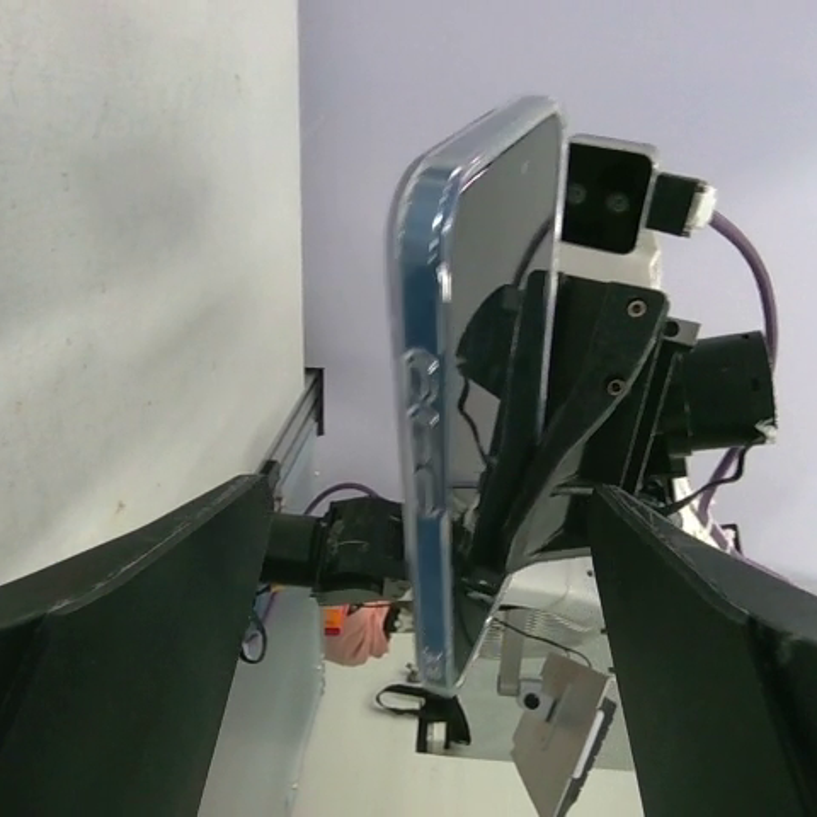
lateral delta fingertips to the phone at (477, 217)
[m]
right: 0.010 meters
How far past the fingertips, in the pointing direction, is the phone at (477, 217), in m?
0.022 meters
